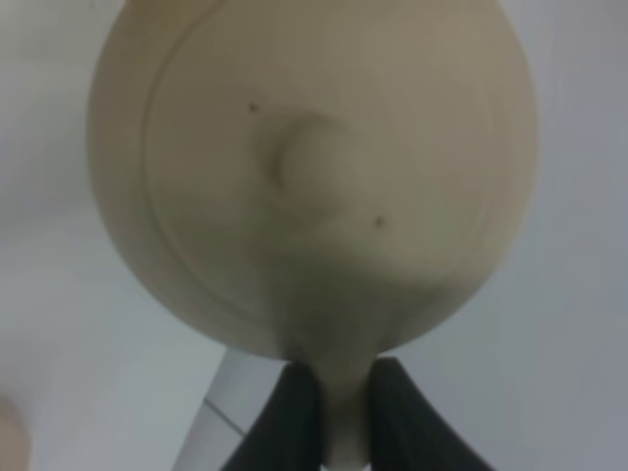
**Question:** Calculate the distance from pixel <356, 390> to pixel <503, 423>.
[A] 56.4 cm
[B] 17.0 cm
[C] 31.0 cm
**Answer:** [C] 31.0 cm

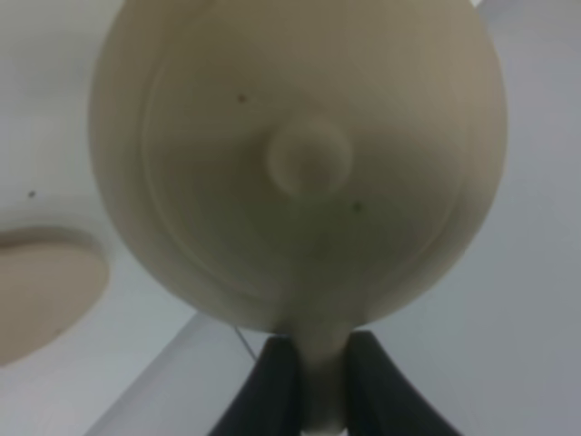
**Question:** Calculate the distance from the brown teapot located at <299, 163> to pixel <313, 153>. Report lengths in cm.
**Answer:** 0.4 cm.

